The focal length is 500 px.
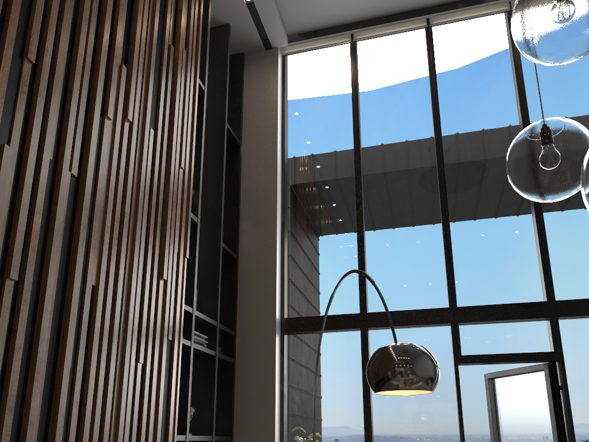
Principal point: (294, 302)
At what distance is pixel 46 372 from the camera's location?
234 cm

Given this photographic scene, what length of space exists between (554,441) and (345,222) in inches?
113

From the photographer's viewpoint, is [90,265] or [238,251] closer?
[90,265]

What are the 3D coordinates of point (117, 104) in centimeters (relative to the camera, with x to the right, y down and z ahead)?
(-106, -119, 302)

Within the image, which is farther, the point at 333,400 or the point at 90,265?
the point at 333,400

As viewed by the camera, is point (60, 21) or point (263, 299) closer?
point (60, 21)

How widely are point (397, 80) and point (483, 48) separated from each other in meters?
0.96

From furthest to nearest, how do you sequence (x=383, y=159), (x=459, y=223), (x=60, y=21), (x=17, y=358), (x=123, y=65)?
(x=383, y=159) → (x=459, y=223) → (x=123, y=65) → (x=60, y=21) → (x=17, y=358)

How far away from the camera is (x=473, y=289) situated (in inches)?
193

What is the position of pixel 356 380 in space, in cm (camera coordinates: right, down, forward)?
(61, 76, 496)

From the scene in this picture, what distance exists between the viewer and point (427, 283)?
16.5 feet

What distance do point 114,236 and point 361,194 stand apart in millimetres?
3104

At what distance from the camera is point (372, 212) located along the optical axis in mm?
5373

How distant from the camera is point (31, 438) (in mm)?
2177

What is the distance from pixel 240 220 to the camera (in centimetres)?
546

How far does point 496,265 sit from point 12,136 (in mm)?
4194

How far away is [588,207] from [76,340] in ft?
7.71

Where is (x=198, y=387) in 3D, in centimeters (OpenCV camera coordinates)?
(-87, 76, 455)

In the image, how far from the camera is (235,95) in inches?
230

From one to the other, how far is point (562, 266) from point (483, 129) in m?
1.67

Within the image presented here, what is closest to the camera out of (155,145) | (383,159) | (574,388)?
(155,145)

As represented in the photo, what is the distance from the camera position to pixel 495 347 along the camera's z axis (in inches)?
185

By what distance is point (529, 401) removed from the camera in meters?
4.74
